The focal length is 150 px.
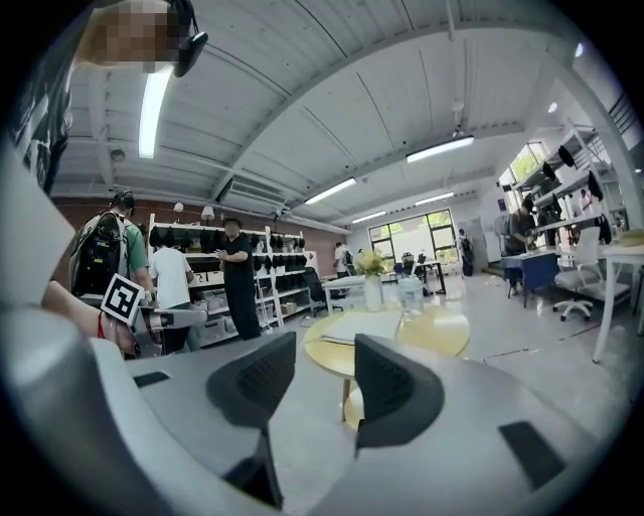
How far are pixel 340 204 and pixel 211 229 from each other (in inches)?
140.80

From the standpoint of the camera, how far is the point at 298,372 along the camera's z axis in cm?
135.7

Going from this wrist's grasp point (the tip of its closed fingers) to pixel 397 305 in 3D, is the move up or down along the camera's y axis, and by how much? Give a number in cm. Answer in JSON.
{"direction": "down", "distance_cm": 18.8}

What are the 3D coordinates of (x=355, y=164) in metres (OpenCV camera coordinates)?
(0.615, -1.881, 2.715)

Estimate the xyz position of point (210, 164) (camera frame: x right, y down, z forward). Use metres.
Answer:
(-1.614, -1.327, 1.631)

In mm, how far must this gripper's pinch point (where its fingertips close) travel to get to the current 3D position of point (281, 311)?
3163

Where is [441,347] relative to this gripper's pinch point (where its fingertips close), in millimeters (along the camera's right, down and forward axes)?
(308, 177, 195)

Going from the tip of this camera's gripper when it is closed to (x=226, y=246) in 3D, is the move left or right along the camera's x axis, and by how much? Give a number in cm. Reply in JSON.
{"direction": "left", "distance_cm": 127.3}

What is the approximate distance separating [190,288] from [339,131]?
10.630 feet

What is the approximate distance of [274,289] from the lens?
9.292 ft

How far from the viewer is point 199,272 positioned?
2043 mm

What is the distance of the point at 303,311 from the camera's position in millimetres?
3644

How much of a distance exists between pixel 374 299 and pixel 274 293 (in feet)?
8.205

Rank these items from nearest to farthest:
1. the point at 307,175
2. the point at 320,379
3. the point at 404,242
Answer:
the point at 320,379 < the point at 307,175 < the point at 404,242

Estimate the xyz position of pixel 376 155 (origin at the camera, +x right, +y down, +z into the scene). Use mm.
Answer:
(982, -1952, 2460)

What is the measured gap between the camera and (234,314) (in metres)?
1.610

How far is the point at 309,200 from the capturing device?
3.177 metres

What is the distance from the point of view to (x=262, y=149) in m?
1.952

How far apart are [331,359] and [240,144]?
2.677 meters

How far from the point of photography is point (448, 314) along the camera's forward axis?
46.4 cm

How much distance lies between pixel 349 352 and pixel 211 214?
8.998ft

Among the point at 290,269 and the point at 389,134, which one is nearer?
the point at 389,134

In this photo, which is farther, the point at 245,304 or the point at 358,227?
the point at 358,227

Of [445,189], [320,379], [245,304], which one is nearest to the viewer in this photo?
[320,379]

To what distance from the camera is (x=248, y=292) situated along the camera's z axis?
1631 millimetres

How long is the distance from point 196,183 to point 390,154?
377.2 centimetres
